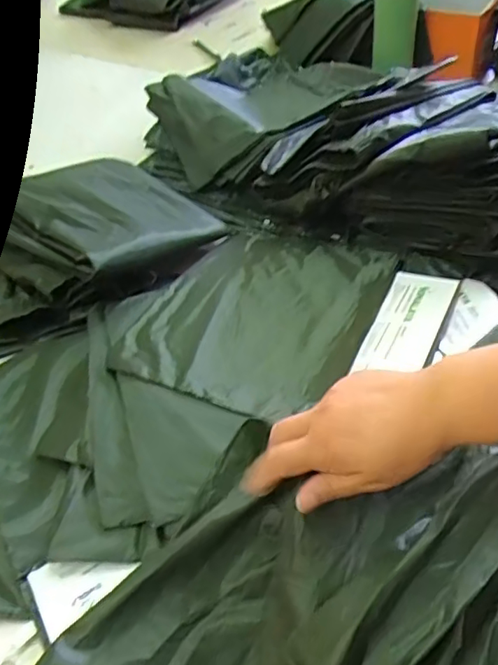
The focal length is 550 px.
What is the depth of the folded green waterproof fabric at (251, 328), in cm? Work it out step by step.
Opposite edges: (110, 309), (357, 350)
True span ≈ 26.6 cm
Span in pixels = √((357 - 110)² + (350 - 309)²) = 250 px
Distance from the camera = focal length × true span / span in pixels = 550 × 26.6 / 250 = 58.5 cm
